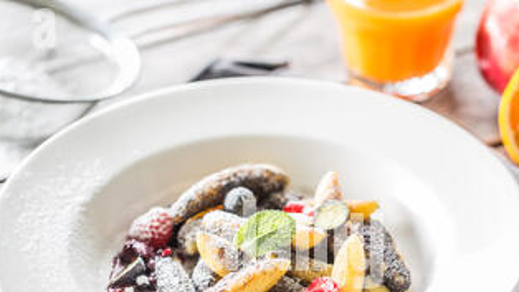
Input: Let's figure out how wide the raspberry seen at (152, 228) is.
Options: 3.4 cm | 2.2 cm
Output: 2.2 cm
